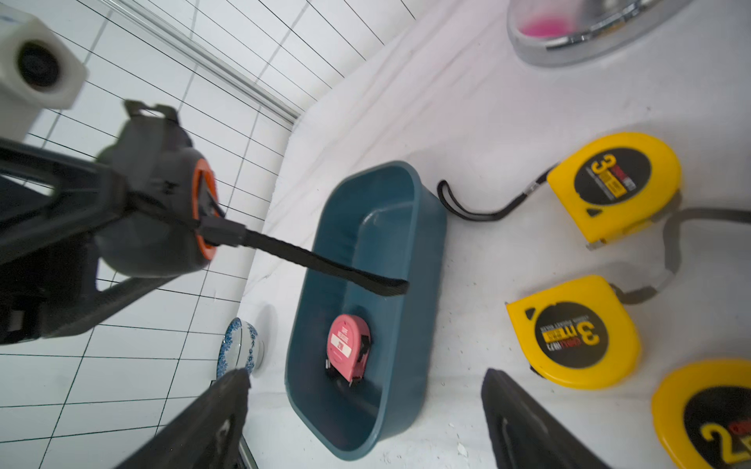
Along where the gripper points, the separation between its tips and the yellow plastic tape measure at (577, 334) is 4.9 centimetres.
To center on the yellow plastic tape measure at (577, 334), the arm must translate right.
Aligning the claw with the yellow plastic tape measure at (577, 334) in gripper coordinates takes 12.1 centimetres right and 2.7 centimetres down.
